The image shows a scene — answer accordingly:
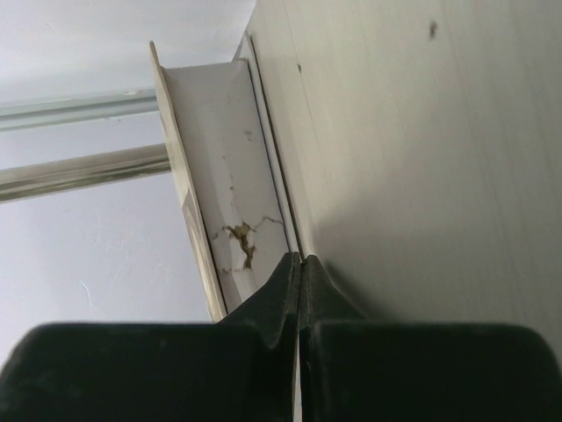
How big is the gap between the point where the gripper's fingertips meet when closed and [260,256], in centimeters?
2.0

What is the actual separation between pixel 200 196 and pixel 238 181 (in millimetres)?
17

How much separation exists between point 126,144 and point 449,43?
693 millimetres

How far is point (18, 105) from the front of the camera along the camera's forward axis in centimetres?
60.2

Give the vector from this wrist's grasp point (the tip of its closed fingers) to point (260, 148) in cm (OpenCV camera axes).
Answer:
(-1.6, -4.8, 2.1)

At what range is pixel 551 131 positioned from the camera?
45 mm

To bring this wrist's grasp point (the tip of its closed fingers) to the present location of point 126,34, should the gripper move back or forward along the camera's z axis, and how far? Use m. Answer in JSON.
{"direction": "forward", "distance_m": 0.279}

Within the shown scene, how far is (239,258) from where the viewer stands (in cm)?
16.0

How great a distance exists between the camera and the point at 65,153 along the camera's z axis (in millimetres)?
656

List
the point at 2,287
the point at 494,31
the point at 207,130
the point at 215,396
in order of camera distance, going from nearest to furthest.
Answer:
the point at 215,396, the point at 494,31, the point at 207,130, the point at 2,287

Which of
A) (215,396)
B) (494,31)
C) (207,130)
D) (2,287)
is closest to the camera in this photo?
(215,396)

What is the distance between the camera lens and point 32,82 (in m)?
0.52

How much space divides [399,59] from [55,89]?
2.012 ft

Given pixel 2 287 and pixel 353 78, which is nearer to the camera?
pixel 353 78

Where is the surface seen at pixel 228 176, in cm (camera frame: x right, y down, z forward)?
(-2.2, -1.5, 16.4)

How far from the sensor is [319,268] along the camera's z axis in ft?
0.41

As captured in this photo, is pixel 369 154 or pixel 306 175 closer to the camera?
pixel 369 154

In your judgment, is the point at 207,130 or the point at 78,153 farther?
the point at 78,153

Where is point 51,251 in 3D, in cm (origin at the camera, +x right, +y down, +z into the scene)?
(-38.1, 6.8, 65.6)

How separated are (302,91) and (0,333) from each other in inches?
28.72

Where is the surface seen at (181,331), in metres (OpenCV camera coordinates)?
(-0.009, 0.011, 0.034)

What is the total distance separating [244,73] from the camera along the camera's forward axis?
0.565ft

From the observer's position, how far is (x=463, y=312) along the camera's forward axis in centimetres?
6.9

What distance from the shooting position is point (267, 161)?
0.556 feet

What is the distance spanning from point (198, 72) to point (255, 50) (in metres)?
0.03

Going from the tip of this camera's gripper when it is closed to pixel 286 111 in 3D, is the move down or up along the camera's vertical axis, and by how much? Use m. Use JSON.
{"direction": "up", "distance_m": 0.059}

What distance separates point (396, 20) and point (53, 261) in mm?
720
